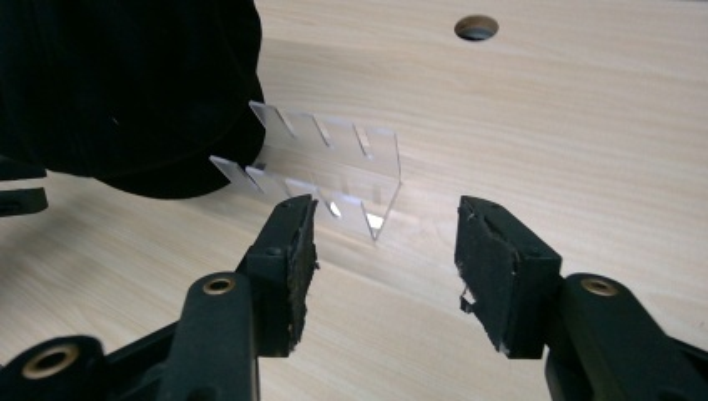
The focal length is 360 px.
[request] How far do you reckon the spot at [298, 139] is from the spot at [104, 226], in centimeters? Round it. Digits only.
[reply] 22
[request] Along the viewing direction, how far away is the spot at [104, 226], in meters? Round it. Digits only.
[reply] 0.38
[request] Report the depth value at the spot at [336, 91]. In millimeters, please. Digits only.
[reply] 411
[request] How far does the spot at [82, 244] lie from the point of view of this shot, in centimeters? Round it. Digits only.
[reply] 37
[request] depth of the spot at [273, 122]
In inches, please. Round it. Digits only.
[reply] 14
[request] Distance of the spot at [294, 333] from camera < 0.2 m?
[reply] yes
